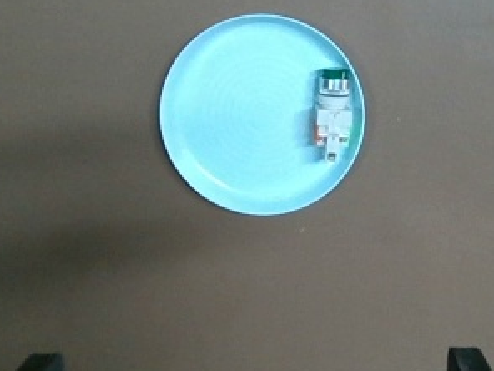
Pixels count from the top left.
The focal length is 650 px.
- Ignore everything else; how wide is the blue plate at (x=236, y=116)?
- Something like 19 cm.
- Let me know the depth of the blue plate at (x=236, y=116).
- Close to 60 cm.
